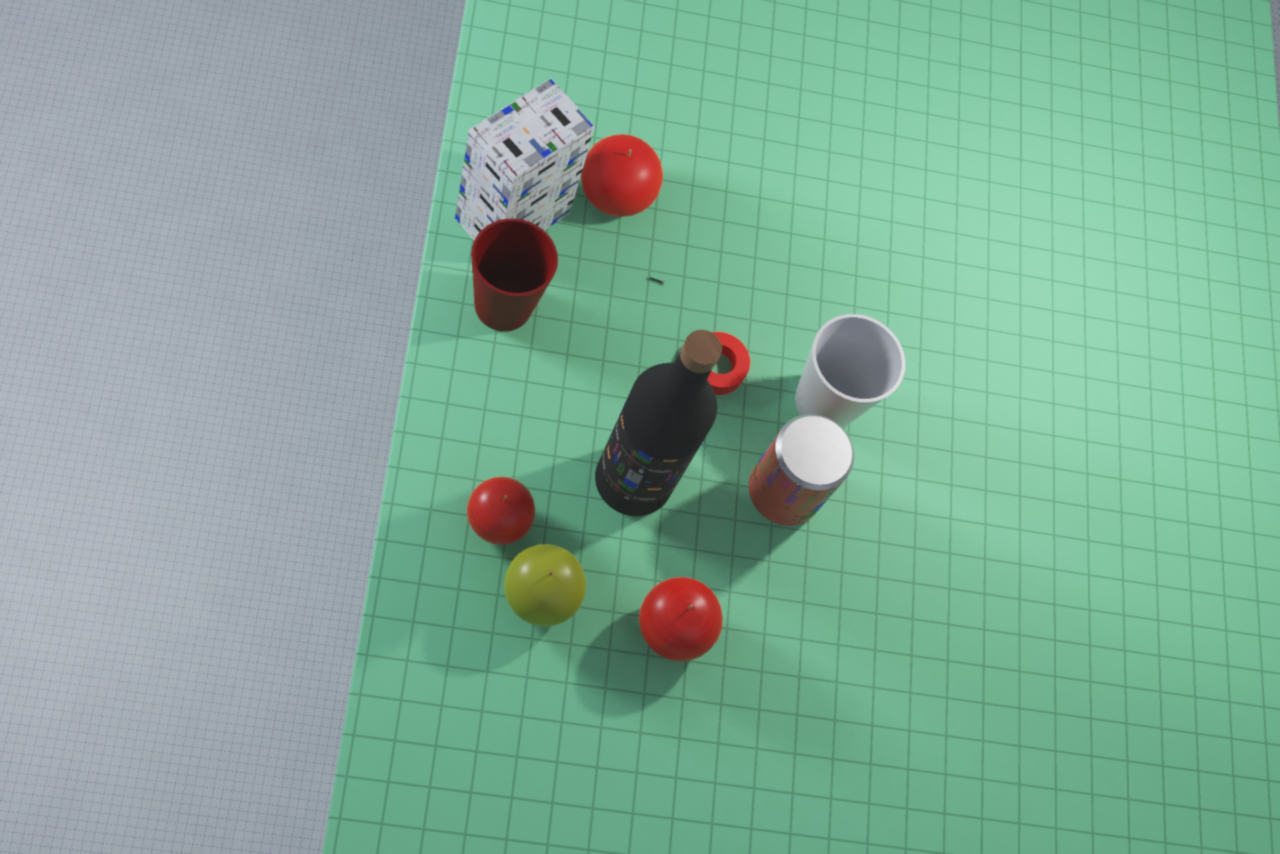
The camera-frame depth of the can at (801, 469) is one hundred forty-five centimetres.
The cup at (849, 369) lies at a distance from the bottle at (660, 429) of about thirty-two centimetres.
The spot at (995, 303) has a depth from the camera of one hundred sixty-nine centimetres.
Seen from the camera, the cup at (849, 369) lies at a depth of one hundred sixty centimetres.
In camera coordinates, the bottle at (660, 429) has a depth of one hundred thirty-five centimetres.
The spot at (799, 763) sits one hundred forty-seven centimetres from the camera.
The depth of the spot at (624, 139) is one hundred sixty centimetres.
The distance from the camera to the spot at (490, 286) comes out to one hundred forty-seven centimetres.
